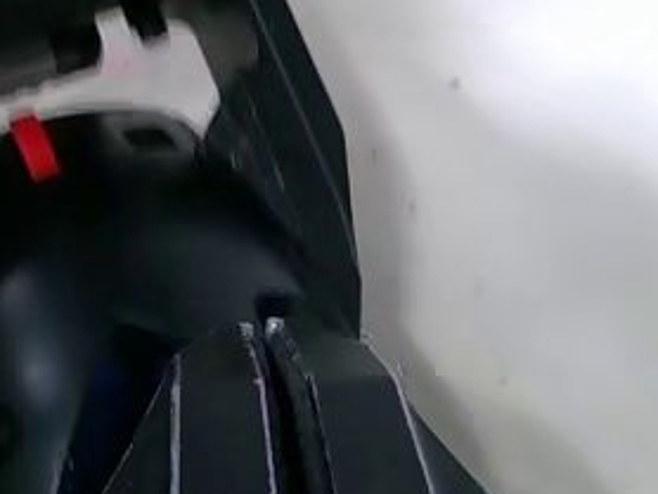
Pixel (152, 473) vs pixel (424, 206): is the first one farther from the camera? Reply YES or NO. NO
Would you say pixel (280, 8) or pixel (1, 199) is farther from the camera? pixel (280, 8)
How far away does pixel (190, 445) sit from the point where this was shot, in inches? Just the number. 2.7
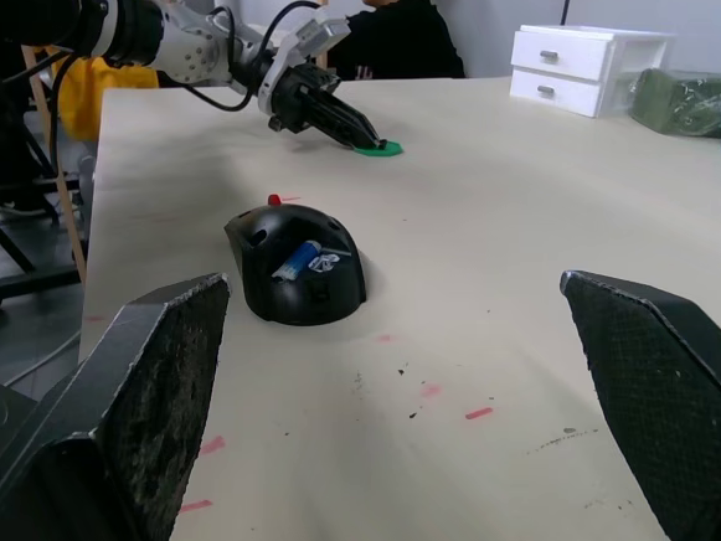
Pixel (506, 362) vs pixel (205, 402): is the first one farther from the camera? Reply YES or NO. YES
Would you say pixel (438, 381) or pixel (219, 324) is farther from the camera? pixel (438, 381)
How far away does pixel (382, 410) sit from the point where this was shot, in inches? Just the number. 7.1
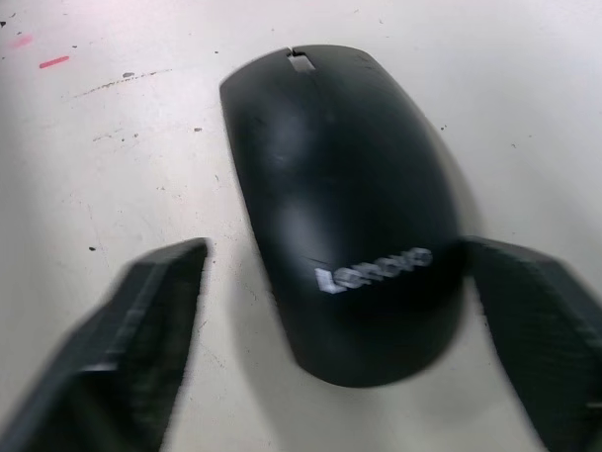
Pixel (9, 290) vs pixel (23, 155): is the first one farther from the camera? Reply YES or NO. NO
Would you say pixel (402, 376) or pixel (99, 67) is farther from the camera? pixel (99, 67)
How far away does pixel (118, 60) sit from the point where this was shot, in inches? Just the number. 6.1
